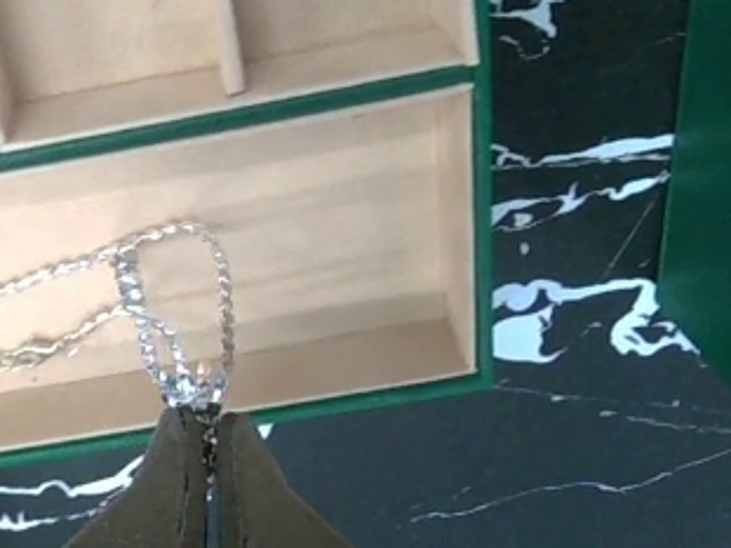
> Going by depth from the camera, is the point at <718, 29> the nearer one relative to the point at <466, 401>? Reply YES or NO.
YES
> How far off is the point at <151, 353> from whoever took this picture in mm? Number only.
194
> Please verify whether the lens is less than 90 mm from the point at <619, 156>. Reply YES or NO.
NO
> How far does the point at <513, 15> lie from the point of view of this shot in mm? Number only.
183
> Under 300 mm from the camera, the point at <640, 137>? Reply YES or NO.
YES
